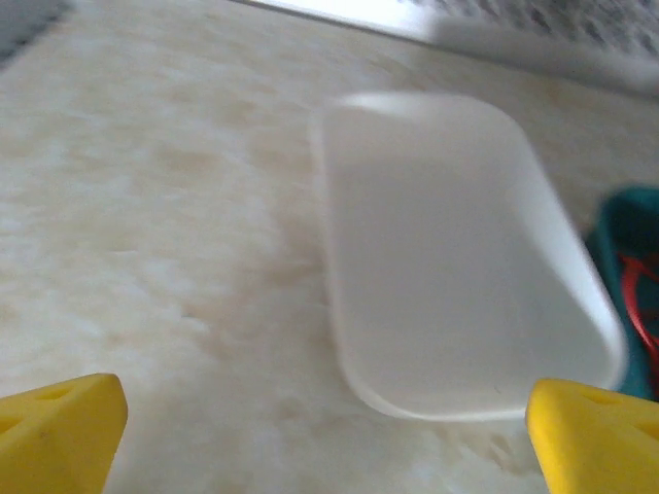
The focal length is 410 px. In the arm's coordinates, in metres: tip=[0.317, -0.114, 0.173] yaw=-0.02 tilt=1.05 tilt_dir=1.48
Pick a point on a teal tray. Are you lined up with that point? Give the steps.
Teal tray: pixel (625, 228)
Spot straight below the gripper: (285, 468)
Gap right in the picture ≈ 0.254 m
Gap up in the picture ≈ 0.168 m
Picture right, in the arm's axes = (cos(yaw), sin(yaw)) = (cos(-0.02), sin(-0.02)) = (1.000, -0.020)
Picture up, in the arm's axes = (-sin(yaw), cos(yaw)) = (0.020, 1.000)
Move = gap right × picture right + gap up × picture up = 0.254 × (1.000, -0.020) + 0.168 × (0.020, 1.000) = (0.257, 0.163) m
Goal = tip + move = (0.317, -0.114) + (0.257, 0.163) = (0.574, 0.049) m
Length of the move = √(0.257² + 0.163²) = 0.304 m
Lined up (within 0.02 m)? 0.304 ≥ 0.02, so no
